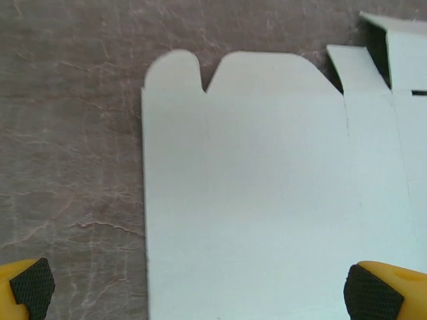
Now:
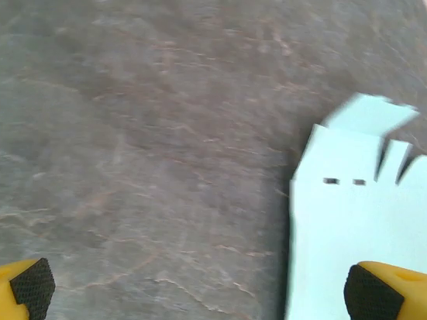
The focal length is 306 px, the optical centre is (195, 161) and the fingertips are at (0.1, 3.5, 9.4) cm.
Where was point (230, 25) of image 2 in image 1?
out of view
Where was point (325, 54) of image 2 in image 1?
out of view
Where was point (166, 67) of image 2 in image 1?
[19, 12]
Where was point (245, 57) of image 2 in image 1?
out of view
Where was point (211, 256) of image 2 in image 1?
[143, 185]
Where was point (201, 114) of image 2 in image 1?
[77, 44]
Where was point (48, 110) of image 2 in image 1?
out of view
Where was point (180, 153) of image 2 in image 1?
[65, 90]
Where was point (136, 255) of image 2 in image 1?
[49, 204]
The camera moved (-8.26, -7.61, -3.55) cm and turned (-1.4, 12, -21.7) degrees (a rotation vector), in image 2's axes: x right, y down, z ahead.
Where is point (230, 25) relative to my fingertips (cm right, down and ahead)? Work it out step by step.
In image 1: out of view, so can't triangulate
Depth by eye ≈ 22.1 cm
Right of the camera = (x - centre x) × depth / focal length = (230 - 195) × 22.1 / 306 = 2.5 cm
Down from the camera = (y - centre y) × depth / focal length = (25 - 161) × 22.1 / 306 = -9.8 cm
From the fingertips = (right, down, depth) - fingertips = (2.5, -9.8, 22.1) - (0.1, 3.5, 9.4) = (2.4, -13.3, 12.7) cm
Would the fingertips close on that exact spot? no
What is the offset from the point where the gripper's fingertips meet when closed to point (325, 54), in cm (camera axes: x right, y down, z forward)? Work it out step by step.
In image 1: out of view, so can't triangulate
Depth by eye ≈ 27.3 cm
Right of the camera ≈ 11.7 cm
Down from the camera ≈ -9.7 cm
From the fingertips = (right, down, depth) - fingertips = (11.7, -9.7, 27.3) - (0.1, 3.5, 9.4) = (11.6, -13.2, 17.9) cm
Would the fingertips close on that exact spot? no
